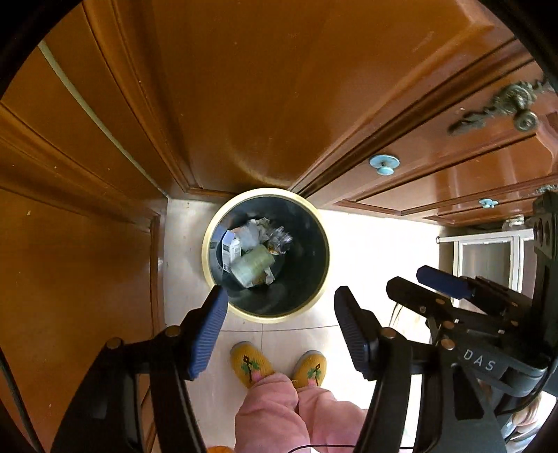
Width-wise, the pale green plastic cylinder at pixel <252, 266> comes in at 6.3 cm.
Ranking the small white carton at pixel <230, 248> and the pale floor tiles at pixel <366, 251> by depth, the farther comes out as the pale floor tiles.
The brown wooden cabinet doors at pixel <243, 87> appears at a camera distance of 13.3 cm.
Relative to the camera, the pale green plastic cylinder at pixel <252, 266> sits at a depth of 51.6 cm.
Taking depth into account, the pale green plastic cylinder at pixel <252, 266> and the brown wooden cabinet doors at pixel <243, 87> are 42.7 cm apart.
